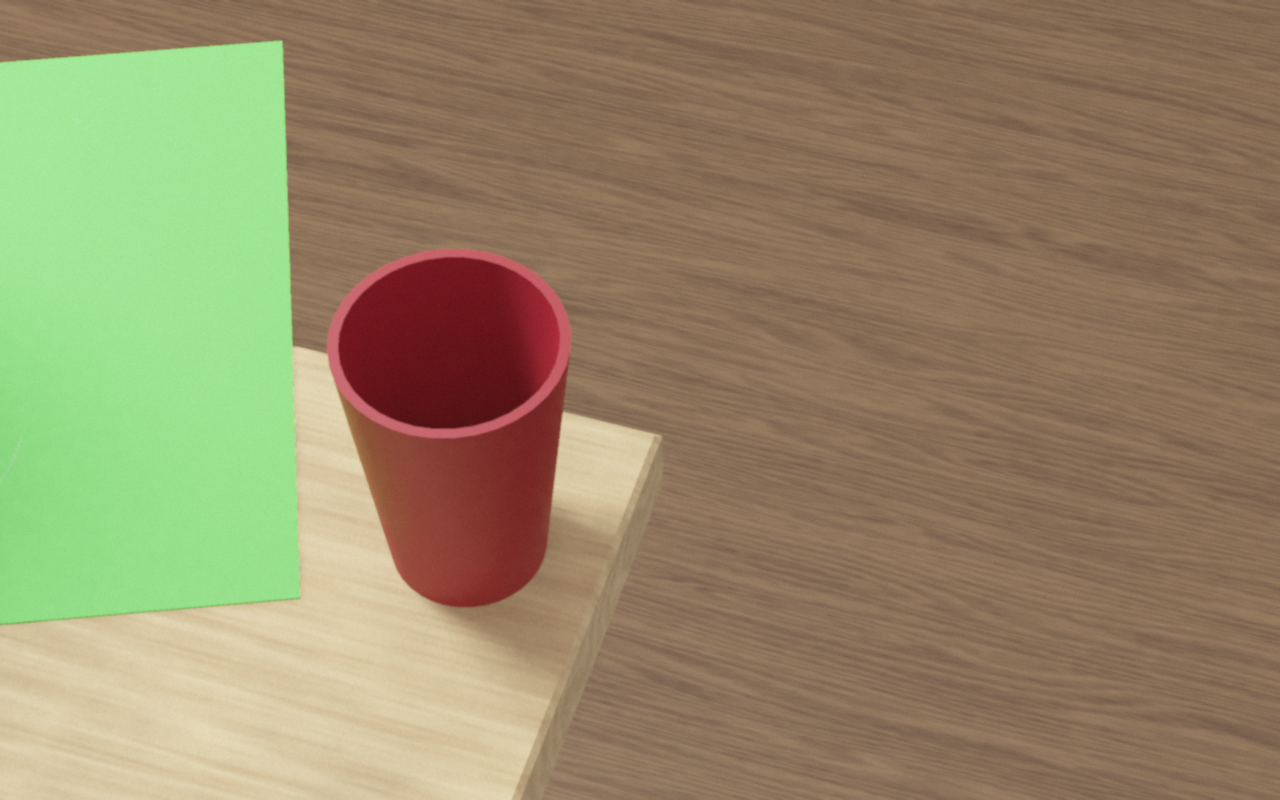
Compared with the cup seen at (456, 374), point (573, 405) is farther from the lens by 2.8 ft.
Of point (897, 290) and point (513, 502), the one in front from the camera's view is point (513, 502).
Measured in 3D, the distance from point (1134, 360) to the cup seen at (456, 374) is 3.1 ft.
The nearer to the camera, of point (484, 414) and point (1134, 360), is point (484, 414).
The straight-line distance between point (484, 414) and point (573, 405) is 2.8 ft.
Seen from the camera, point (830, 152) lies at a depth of 6.0 ft.
